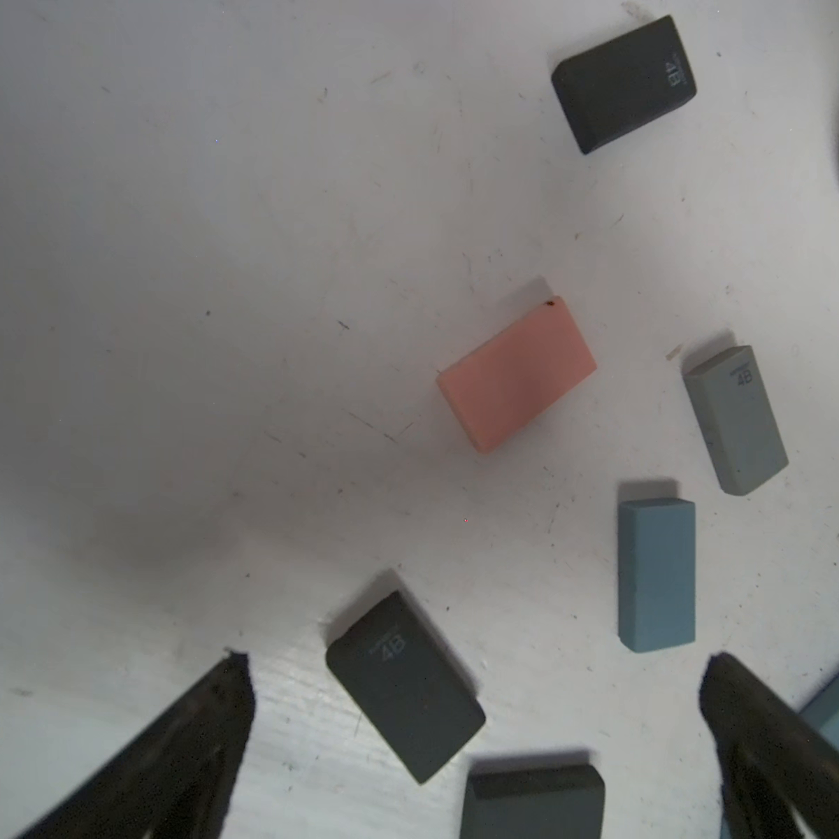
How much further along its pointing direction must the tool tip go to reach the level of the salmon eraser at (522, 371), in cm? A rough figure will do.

7 cm

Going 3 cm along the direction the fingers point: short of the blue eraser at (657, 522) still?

yes

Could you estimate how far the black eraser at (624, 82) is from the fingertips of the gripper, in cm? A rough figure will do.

16 cm

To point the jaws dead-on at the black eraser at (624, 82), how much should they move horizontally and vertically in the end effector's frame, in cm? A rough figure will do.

right 5 cm / up 11 cm

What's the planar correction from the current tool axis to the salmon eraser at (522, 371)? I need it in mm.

right 15 mm / up 35 mm

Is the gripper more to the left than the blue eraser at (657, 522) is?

yes

